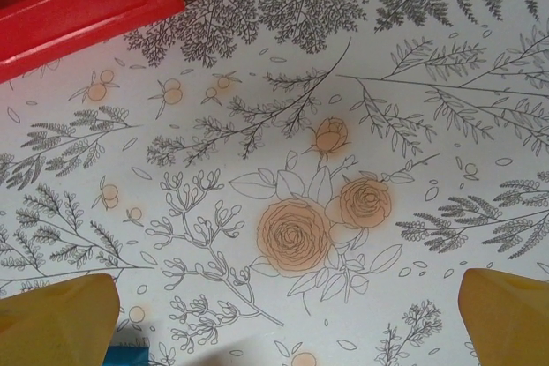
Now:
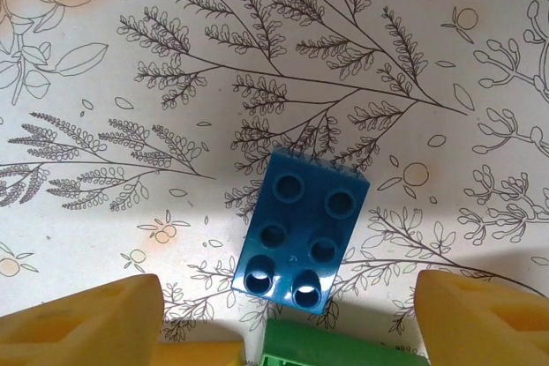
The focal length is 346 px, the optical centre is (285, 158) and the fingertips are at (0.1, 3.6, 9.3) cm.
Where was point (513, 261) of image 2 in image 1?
[218, 358]
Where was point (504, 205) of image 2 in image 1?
[197, 319]
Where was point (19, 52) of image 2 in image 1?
out of view
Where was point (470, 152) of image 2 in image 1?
[163, 290]
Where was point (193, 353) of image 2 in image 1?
out of view
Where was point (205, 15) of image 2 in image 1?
out of view
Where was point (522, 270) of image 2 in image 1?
[227, 363]
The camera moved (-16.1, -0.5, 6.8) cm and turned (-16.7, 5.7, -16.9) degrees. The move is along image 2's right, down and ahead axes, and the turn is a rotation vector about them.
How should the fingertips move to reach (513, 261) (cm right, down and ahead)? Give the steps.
Match in image 1: (218, 358)
Lens distortion: small
With the camera's turn undone = (218, 358) rotated by (16.7, -5.7, 16.9) degrees = (153, 215)
Parallax in x = 153 − 513 = -360 px
Pixels from centre = 153 − 285 = -132 px
Depth = (focal length × move right − pixels from centre × move ahead) ÷ parallax = (346 × (-16.1) − (-132) × 6.8) ÷ (-360) = (-5570.6 − (-897.6)) ÷ (-360) = -4673 ÷ (-360) = 13.0 cm
Right of the camera = (x − centre x) × depth ÷ focal length = (513 − 285) × 13.0 ÷ 346 = 8.6 cm
Down from the camera = (y − centre y) × depth ÷ focal length = (261 − 158) × 13.0 ÷ 346 = 3.9 cm
Offset = (right, down, depth) − fingertips = (8.6, 3.9, 13.0) − (0.1, 3.6, 9.3) = (8.5, 0.3, 3.7) cm
Between the fingers? no
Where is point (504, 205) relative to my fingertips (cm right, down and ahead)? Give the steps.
Match in image 1: (197, 319)
Lens distortion: small
With the camera's turn undone = (197, 319) rotated by (16.7, -5.7, 16.9) degrees = (140, 178)
Parallax in x = 140 − 504 = -364 px
Pixels from centre = 140 − 285 = -145 px
Depth = (focal length × move right − pixels from centre × move ahead) ÷ parallax = (346 × (-16.1) − (-145) × 6.8) ÷ (-364) = (-5570.6 − (-986)) ÷ (-364) = -4584.6 ÷ (-364) = 12.6 cm
Right of the camera = (x − centre x) × depth ÷ focal length = (504 − 285) × 12.6 ÷ 346 = 8.0 cm
Down from the camera = (y − centre y) × depth ÷ focal length = (205 − 158) × 12.6 ÷ 346 = 1.7 cm
Offset = (right, down, depth) − fingertips = (8.0, 1.7, 12.6) − (0.1, 3.6, 9.3) = (7.9, -1.9, 3.3) cm
Between the fingers? no
